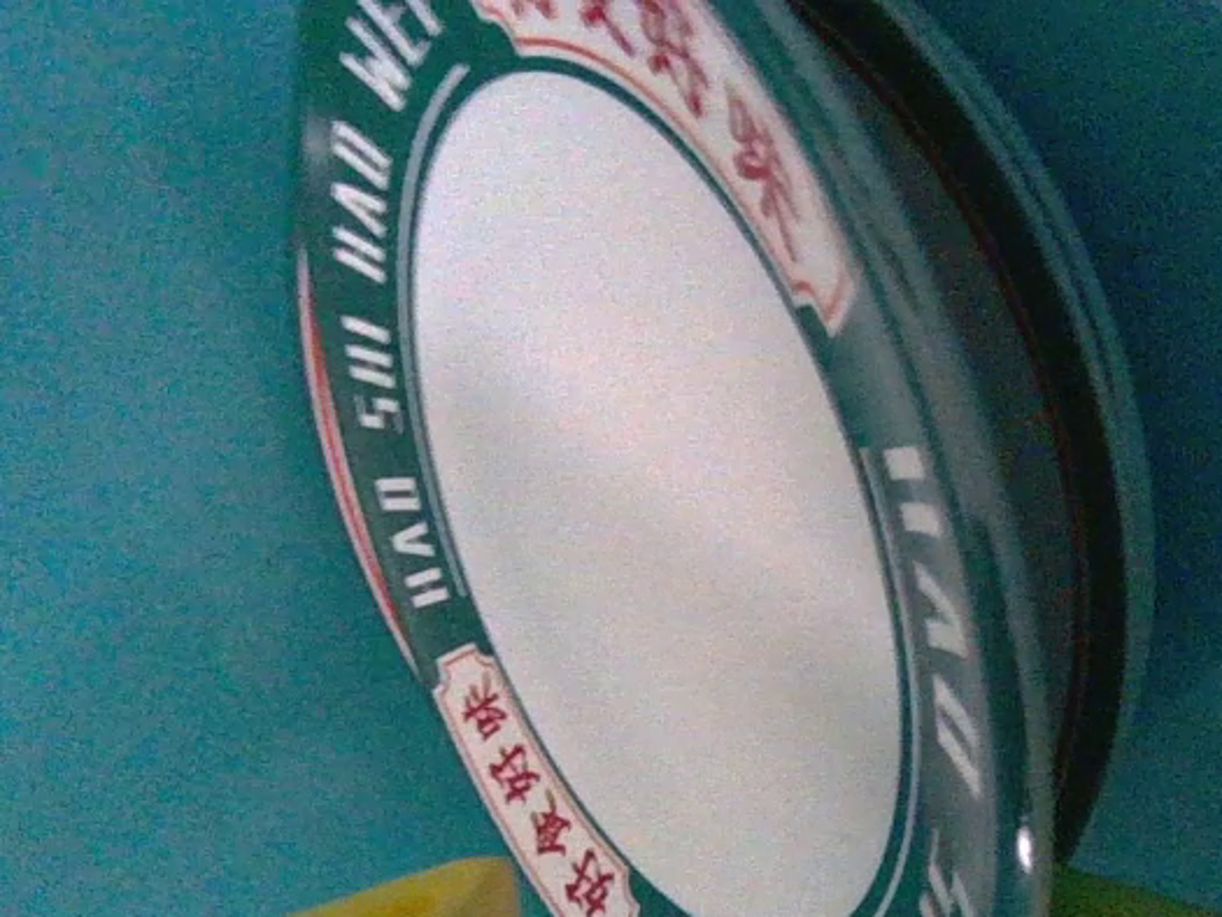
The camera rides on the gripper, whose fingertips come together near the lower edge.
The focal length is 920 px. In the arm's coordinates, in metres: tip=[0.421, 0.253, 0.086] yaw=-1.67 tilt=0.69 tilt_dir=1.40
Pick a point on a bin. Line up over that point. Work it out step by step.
Bin: pixel (140, 464)
Where the gripper would land: (847, 815)
Offset right in the image ~ -0.164 m
Offset up in the image ~ 0.016 m
Image right, in the arm's axes = (cos(yaw), sin(yaw)) = (cos(-1.67), sin(-1.67)) = (-0.099, -0.995)
Image up, in the arm's axes = (-sin(yaw), cos(yaw)) = (0.995, -0.099)
Move = offset right * image right + offset up * image up = -0.164 * (-0.099, -0.995) + 0.016 * (0.995, -0.099) = (0.032, 0.162) m
Goal = tip + move = (0.421, 0.253) + (0.032, 0.162) = (0.453, 0.415) m
Length of the move = sqrt(0.032**2 + 0.162**2) = 0.165 m
Lined up already (within 0.02 m)? 0.165 >= 0.02, so no
